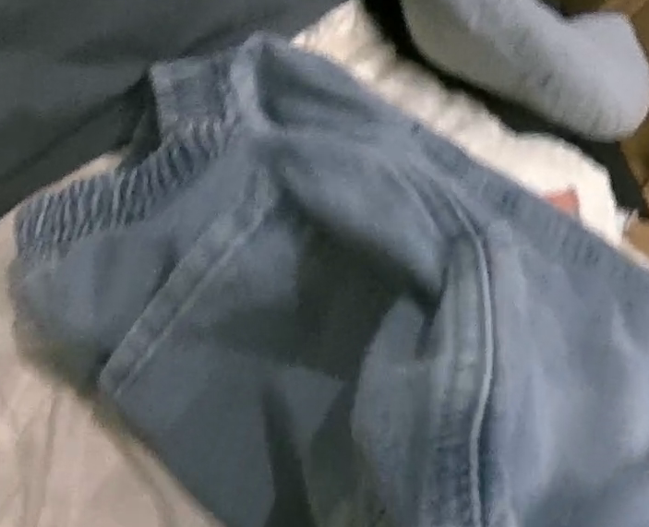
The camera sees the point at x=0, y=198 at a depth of 37 cm.
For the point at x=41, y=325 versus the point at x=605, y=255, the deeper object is the point at x=605, y=255.
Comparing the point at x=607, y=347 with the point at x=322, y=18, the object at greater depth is the point at x=322, y=18.
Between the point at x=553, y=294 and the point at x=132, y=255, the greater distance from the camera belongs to the point at x=553, y=294.
